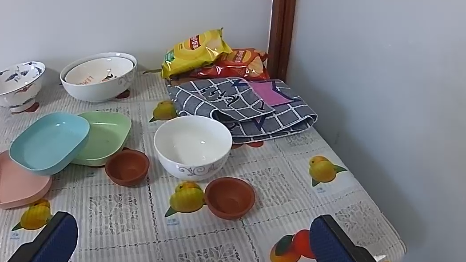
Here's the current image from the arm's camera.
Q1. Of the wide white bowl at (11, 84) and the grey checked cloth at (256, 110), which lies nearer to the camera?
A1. grey checked cloth

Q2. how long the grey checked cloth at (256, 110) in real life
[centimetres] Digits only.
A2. 27.6

